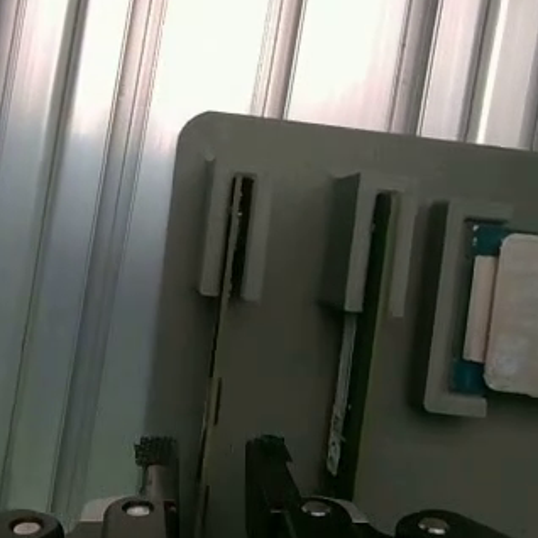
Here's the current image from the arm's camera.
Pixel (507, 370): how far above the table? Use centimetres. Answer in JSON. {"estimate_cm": 2.0}
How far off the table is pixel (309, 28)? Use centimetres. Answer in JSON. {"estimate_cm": 0.0}
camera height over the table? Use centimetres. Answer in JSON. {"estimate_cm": 19.3}
